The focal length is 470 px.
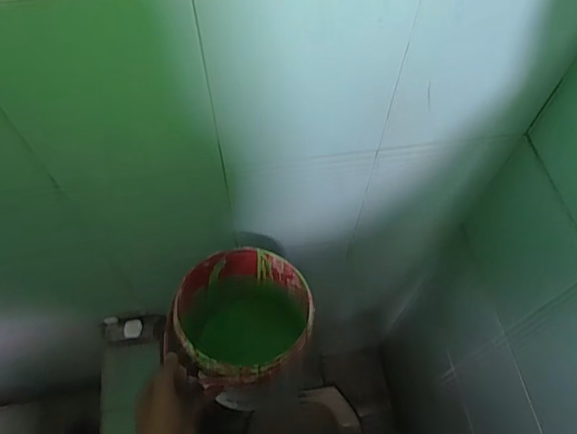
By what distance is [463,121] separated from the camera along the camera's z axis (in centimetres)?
58.2

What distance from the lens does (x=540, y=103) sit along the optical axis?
1.932ft

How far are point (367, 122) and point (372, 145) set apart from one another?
0.140 feet

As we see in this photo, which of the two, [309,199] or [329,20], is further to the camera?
[309,199]

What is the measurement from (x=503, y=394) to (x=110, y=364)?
78.6 cm

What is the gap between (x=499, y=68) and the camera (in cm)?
51.9

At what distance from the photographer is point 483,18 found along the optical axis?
1.499ft

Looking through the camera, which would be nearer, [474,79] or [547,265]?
[474,79]

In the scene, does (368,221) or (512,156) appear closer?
(512,156)

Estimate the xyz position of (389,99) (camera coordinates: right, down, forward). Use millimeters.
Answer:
(116, -135, 540)

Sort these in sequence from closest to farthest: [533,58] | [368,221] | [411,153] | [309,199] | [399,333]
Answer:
[533,58]
[411,153]
[309,199]
[368,221]
[399,333]

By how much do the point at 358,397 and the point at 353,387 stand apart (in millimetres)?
33

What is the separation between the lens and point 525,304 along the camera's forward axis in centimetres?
70.8

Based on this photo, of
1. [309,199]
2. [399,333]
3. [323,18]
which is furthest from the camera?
[399,333]

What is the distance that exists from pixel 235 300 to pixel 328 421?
94.5 cm

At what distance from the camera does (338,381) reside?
5.261 ft

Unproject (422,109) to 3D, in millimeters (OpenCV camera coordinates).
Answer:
(157, -126, 552)

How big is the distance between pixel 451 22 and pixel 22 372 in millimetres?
1658

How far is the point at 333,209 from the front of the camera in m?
0.748

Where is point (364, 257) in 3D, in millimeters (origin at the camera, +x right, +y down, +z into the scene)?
(152, 81, 938)

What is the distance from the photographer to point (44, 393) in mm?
1639

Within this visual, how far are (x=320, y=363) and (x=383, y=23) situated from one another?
1353 millimetres

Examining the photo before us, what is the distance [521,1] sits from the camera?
17.51 inches
